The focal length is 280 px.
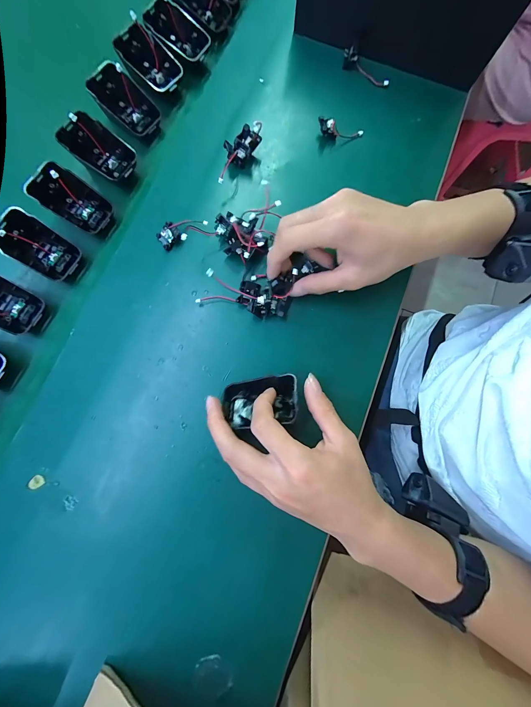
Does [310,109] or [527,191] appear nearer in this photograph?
[527,191]

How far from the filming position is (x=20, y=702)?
0.23m

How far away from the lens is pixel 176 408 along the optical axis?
0.27 metres

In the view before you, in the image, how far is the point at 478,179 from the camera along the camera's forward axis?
1.11 metres

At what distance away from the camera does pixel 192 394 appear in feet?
0.88

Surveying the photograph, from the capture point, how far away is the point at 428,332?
1.267 ft

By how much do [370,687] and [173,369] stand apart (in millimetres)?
316

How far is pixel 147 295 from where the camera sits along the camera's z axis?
0.28 meters

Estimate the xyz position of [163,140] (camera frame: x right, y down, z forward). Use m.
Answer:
(-0.124, -0.260, 0.329)

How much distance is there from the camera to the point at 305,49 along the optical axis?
331 millimetres

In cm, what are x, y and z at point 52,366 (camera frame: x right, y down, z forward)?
(-21.1, 1.2, 27.6)

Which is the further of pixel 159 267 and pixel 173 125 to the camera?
pixel 173 125

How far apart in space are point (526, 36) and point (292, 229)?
2.422 ft

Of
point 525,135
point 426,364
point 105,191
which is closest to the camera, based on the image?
point 105,191

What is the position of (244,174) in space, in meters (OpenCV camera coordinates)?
(-0.024, -0.206, 0.309)

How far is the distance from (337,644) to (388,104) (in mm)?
569

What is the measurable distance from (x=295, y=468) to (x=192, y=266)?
0.22 meters

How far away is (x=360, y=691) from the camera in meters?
0.23

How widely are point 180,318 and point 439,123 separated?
38.0 cm

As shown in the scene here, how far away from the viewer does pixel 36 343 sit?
283 millimetres

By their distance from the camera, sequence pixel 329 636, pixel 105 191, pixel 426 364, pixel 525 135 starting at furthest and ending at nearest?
pixel 525 135 → pixel 426 364 → pixel 105 191 → pixel 329 636

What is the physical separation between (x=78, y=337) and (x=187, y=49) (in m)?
0.36

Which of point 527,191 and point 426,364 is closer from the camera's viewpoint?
point 527,191
